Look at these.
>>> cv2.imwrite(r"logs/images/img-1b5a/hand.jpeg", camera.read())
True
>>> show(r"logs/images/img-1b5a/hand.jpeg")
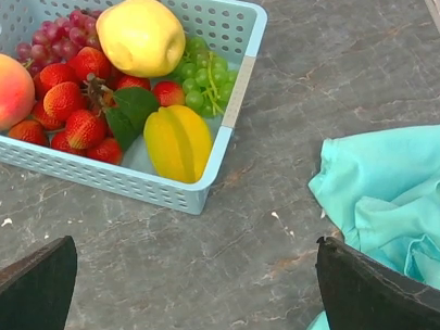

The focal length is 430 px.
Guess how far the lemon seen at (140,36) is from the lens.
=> approx. 39.6cm
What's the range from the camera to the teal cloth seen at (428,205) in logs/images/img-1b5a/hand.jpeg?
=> approx. 35.8cm
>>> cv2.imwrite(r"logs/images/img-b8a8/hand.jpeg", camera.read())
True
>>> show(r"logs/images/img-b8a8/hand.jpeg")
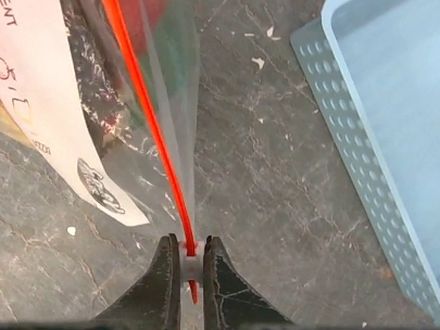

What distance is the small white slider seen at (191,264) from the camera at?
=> approx. 11.7cm
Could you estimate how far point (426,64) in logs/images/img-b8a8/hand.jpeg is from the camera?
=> approx. 37.8cm
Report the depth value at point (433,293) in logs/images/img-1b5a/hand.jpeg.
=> approx. 9.5cm
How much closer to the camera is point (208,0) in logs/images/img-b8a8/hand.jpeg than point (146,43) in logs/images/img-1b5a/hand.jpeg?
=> 6.2cm
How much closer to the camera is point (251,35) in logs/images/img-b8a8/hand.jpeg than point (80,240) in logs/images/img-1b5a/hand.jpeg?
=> 6.0cm
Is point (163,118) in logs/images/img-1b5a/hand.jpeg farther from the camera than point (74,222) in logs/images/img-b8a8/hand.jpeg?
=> yes
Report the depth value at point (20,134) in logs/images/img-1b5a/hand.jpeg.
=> approx. 41.5cm
